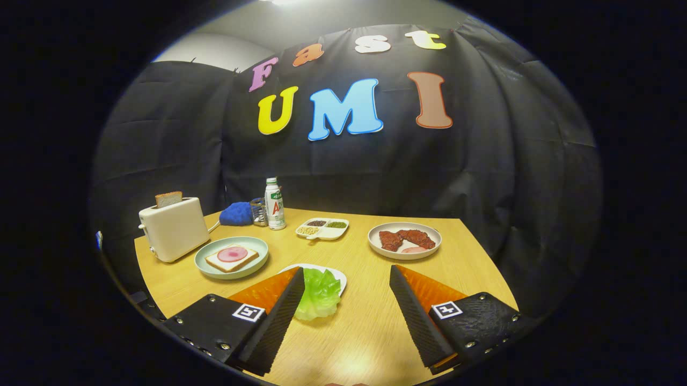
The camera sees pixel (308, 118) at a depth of 664 mm.
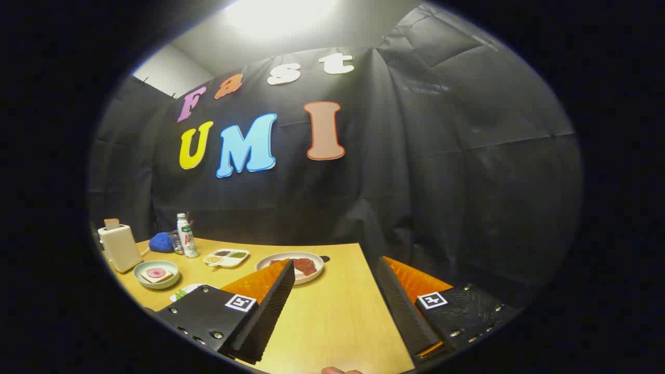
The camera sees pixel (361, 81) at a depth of 619 mm.
